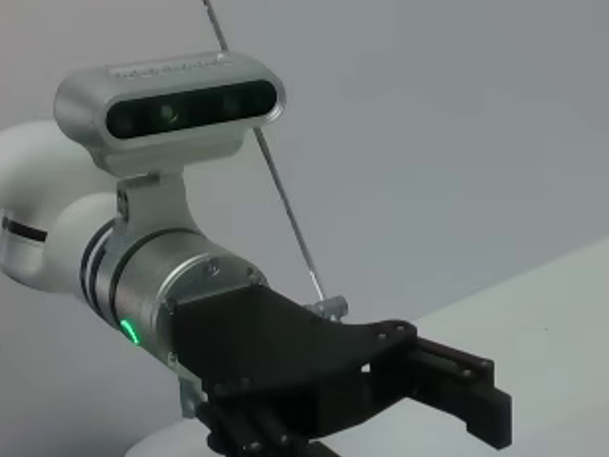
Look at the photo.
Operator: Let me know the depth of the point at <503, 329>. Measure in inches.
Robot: 32.8 in
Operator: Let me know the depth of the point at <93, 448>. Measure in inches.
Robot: 34.7 in
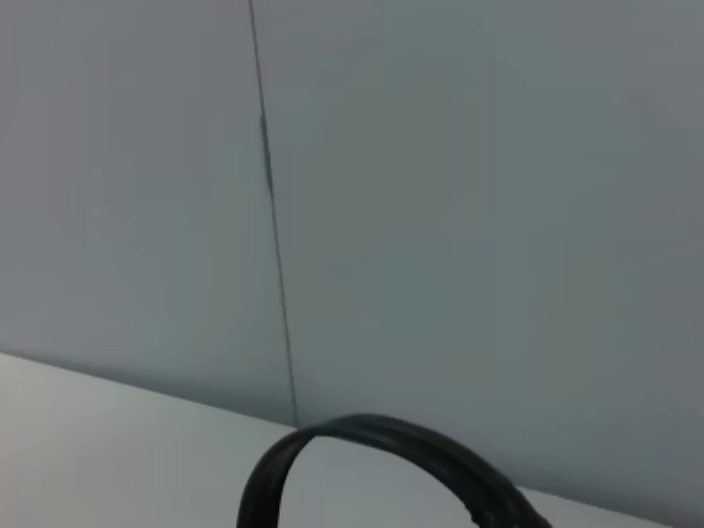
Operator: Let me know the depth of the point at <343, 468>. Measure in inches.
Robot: 25.3 in
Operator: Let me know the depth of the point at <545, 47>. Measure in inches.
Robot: 21.6 in
